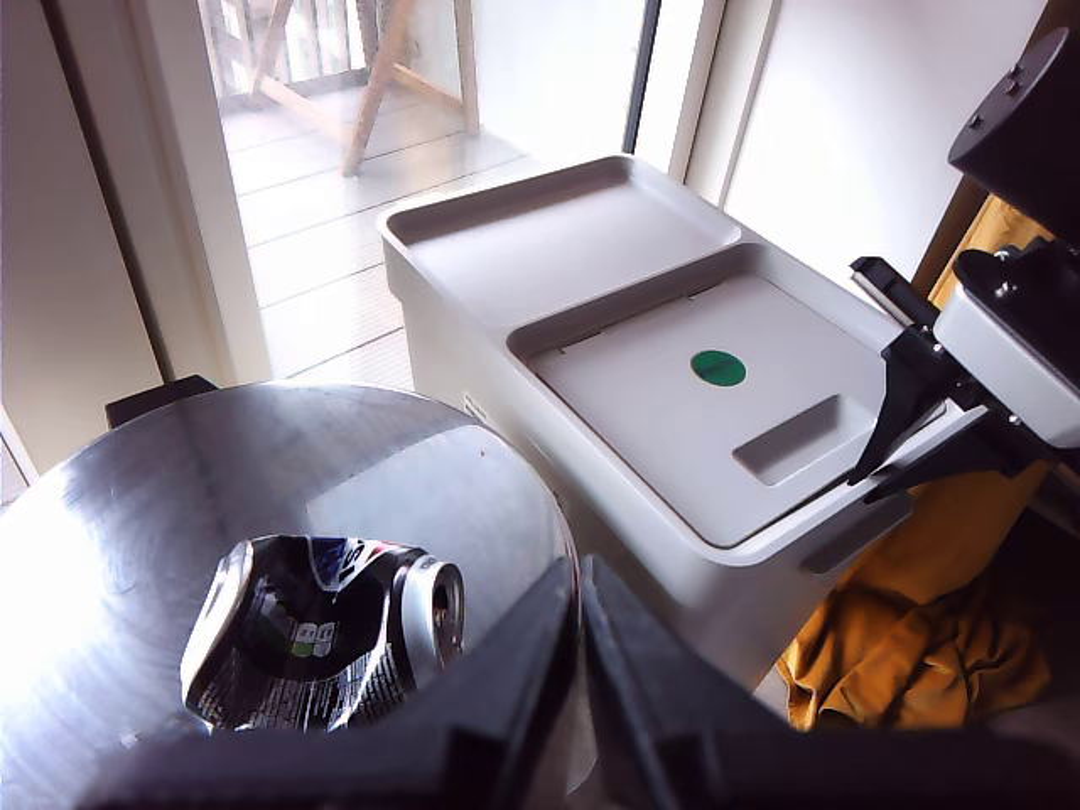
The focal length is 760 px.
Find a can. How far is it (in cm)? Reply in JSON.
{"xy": [321, 631], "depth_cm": 32.0}
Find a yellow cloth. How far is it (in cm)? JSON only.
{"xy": [908, 648], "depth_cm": 103.2}
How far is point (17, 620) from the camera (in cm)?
34.5
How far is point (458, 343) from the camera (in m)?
0.517
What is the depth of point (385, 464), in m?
0.435
